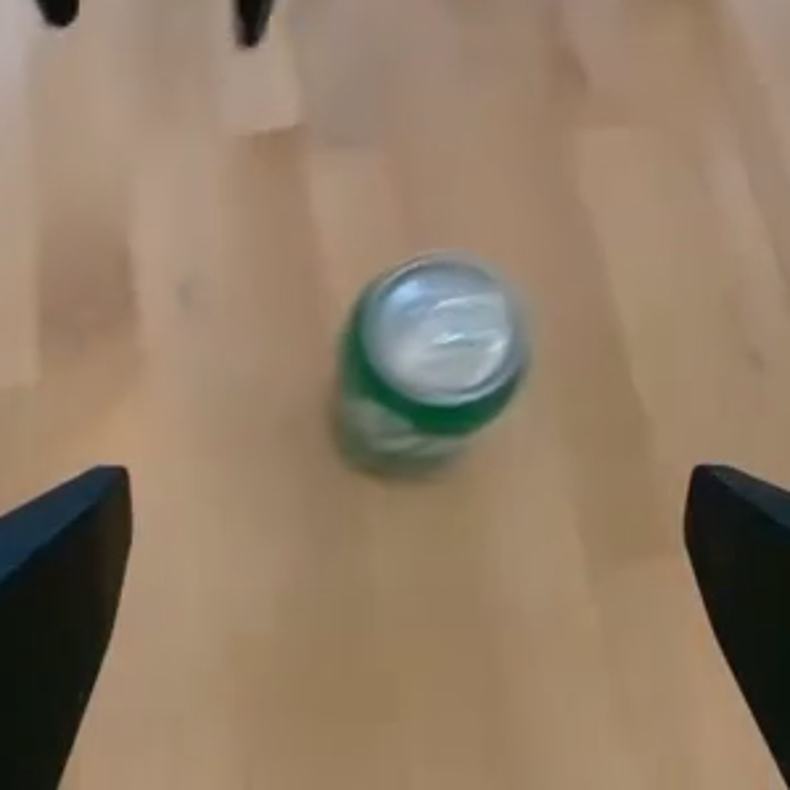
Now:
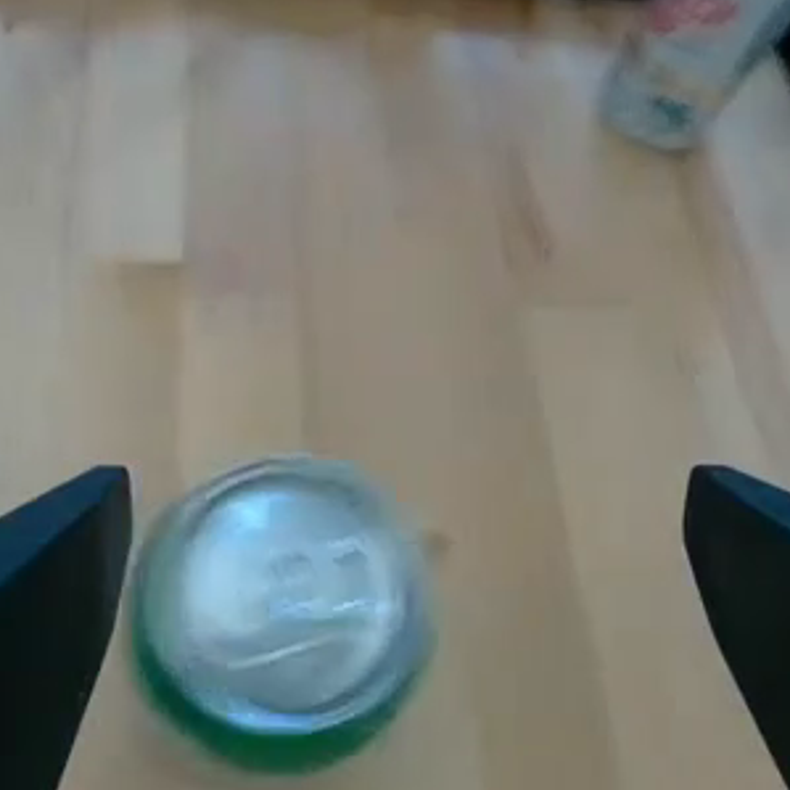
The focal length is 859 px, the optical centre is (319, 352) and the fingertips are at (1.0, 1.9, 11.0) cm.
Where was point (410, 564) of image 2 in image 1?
[516, 310]
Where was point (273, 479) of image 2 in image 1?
[425, 268]
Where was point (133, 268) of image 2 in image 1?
[263, 135]
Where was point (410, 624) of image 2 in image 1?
[521, 341]
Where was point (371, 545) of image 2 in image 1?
[492, 300]
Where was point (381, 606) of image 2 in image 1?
[503, 332]
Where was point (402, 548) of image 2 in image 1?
[510, 302]
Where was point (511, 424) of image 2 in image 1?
[566, 221]
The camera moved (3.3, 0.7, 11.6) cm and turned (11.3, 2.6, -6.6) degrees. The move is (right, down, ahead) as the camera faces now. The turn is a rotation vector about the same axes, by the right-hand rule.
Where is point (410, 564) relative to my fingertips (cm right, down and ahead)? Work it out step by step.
In image 1: (516, 310)
Lens distortion: small
With the camera's turn undone = (516, 310) rotated by (-11.3, -2.6, 6.6) degrees = (471, 501)
Shift in y = 501 − 564 = -63 px
Pixels from centre = 501 − 352 = 149 px
Depth = (focal length × move down − pixels from centre × move ahead) / shift = (859 × 0.7 − 149 × 11.6) / (-63) = (601.3 − 1728.4) / (-63) = -1127.1 / (-63) = 17.9 cm
Right of the camera = (x − centre x) × depth / focal length = (410 − 319) × 17.9 / 859 = 1.9 cm
Down from the camera = (y − centre y) × depth / focal length = (564 − 352) × 17.9 / 859 = 4.4 cm
Offset = (right, down, depth) − fingertips = (1.9, 4.4, 17.9) − (1.0, 1.9, 11.0) = (0.9, 2.5, 6.9) cm
Between the fingers? no
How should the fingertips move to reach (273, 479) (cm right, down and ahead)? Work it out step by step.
In image 1: (425, 268)
Lens distortion: small
With the camera's turn undone = (425, 268) rotated by (-11.3, -2.6, 6.6) degrees = (385, 448)
Shift in x = 385 − 273 = 112 px
Pixels from centre = 385 − 319 = 66 px
Depth = (focal length × move right − pixels from centre × move ahead) / shift = (859 × 3.3 − 66 × 11.6) / 112 = (2834.7 − 765.6) / 112 = 2069.1 / 112 = 18.5 cm
Right of the camera = (x − centre x) × depth / focal length = (273 − 319) × 18.5 / 859 = -1.0 cm
Down from the camera = (y − centre y) × depth / focal length = (479 − 352) × 18.5 / 859 = 2.7 cm
Offset = (right, down, depth) − fingertips = (-1.0, 2.7, 18.5) − (1.0, 1.9, 11.0) = (-2.0, 0.8, 7.5) cm
Between the fingers? no
